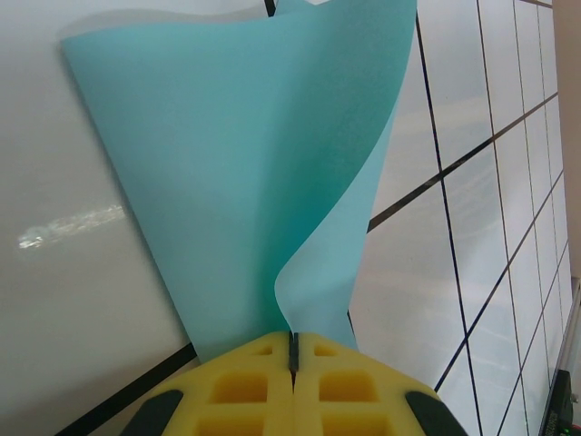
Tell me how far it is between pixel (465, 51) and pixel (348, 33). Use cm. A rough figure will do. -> 14 cm
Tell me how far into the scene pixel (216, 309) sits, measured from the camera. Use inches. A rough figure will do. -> 3 in
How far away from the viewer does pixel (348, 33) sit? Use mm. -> 117 mm
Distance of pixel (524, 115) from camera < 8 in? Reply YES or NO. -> NO
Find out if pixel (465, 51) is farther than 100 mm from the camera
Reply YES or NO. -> YES
